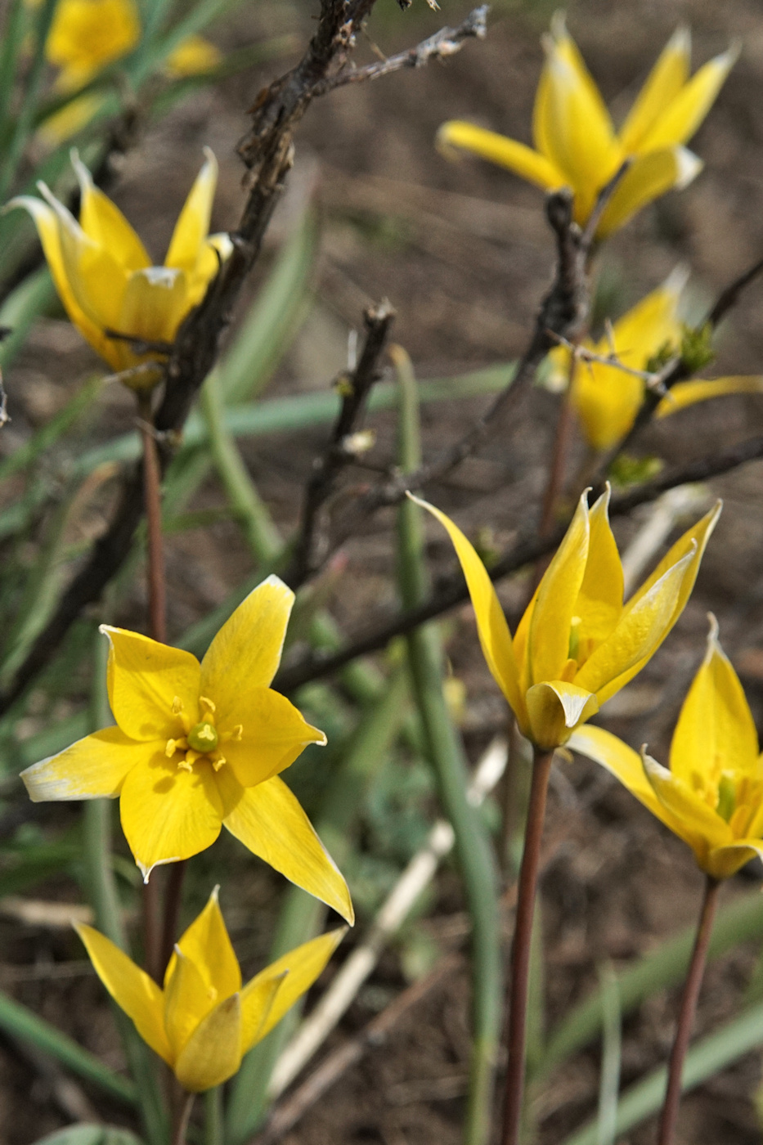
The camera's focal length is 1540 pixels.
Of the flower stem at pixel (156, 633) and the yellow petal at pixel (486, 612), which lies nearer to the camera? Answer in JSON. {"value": "yellow petal"}
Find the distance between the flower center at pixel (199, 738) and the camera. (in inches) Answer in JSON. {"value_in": 8.9}
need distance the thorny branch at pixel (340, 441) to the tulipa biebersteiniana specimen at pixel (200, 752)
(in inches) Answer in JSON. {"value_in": 2.7}
